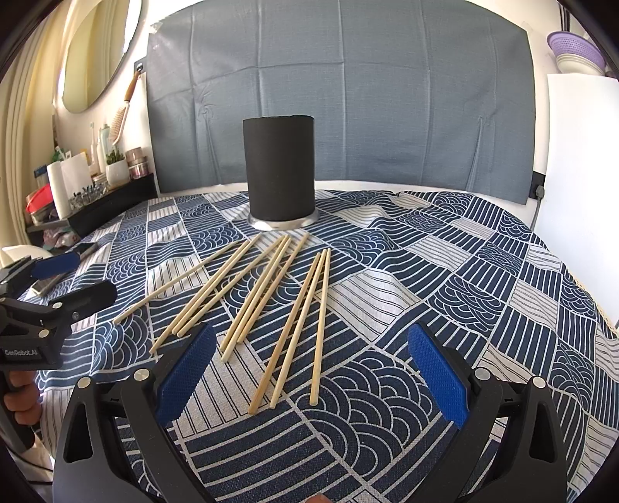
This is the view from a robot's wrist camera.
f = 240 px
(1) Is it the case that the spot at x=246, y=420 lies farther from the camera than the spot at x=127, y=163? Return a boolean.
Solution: false
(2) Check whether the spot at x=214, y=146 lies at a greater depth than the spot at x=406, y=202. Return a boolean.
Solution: true
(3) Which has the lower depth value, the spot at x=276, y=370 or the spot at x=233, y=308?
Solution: the spot at x=276, y=370
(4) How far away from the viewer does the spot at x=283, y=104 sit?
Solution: around 0.487 m
